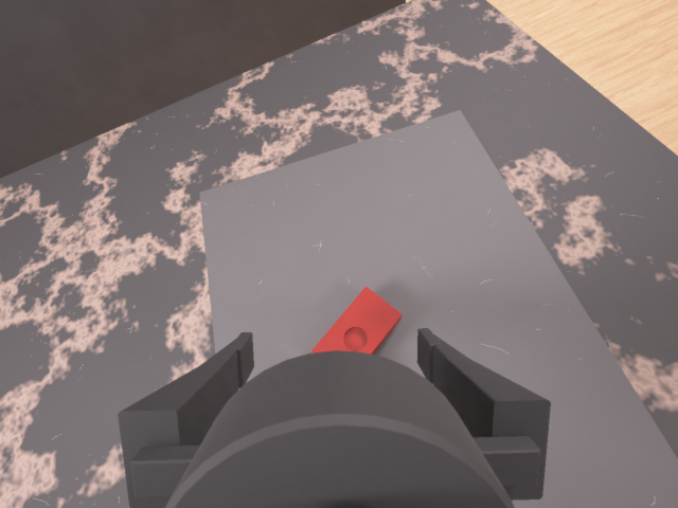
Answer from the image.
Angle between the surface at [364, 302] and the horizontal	0°
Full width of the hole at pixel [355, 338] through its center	17 mm
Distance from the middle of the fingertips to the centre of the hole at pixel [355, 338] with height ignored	12 mm
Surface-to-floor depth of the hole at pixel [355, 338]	4 mm
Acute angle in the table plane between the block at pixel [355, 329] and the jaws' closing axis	48°
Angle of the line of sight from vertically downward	24°
